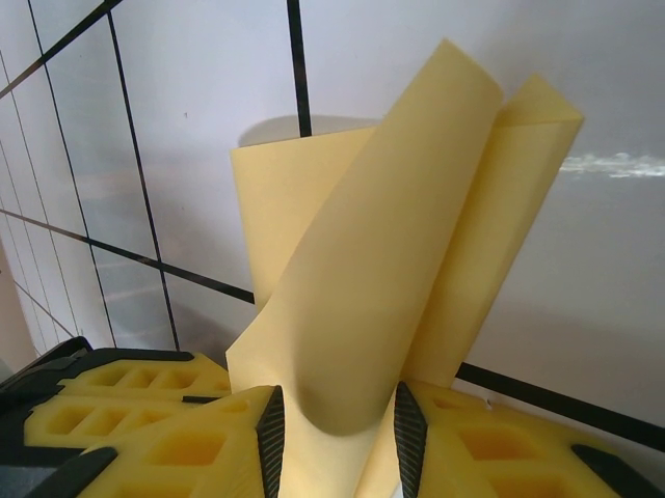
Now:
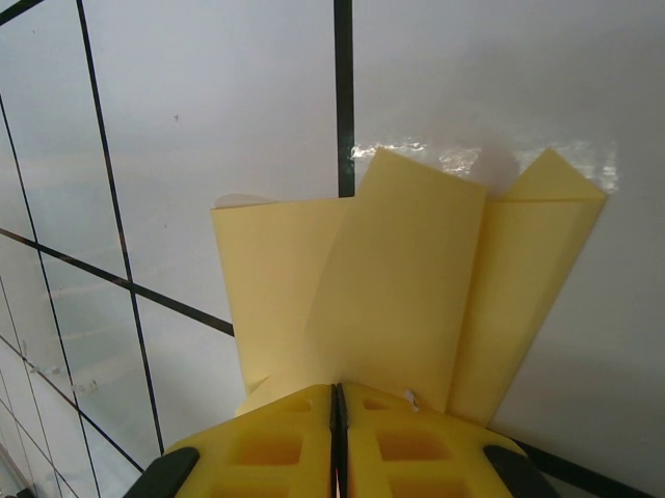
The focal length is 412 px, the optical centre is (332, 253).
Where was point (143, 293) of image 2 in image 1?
[172, 271]
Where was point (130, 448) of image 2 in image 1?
hidden
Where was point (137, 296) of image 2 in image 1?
[166, 274]
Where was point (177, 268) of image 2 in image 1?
[193, 244]
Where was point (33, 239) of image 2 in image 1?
[86, 235]
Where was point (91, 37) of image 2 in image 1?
[122, 54]
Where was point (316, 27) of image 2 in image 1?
[278, 25]
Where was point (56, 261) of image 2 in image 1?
[103, 252]
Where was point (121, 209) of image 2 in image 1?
[149, 198]
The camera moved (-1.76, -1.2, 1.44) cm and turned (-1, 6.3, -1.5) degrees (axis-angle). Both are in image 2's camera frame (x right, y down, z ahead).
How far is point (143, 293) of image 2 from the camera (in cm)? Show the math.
Same point in image 1: (172, 271)
Lens distortion: small
Corrected for the turn = (172, 271) rotated by (1, -6.3, 1.5) degrees = (117, 260)
Shift in y = 260 - 293 = -33 px
Pixels from centre = 260 - 253 = 7 px
Depth = (focal length * move down - pixels from centre * move ahead) / shift = (412 * (-1.2) - 7 * 1.44) / (-33) = (-494.4 - 10.08) / (-33) = -504.48 / (-33) = 15.3 cm
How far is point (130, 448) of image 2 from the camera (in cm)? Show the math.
Same point in image 1: hidden, so can't triangulate
Estimated depth: about 19.7 cm
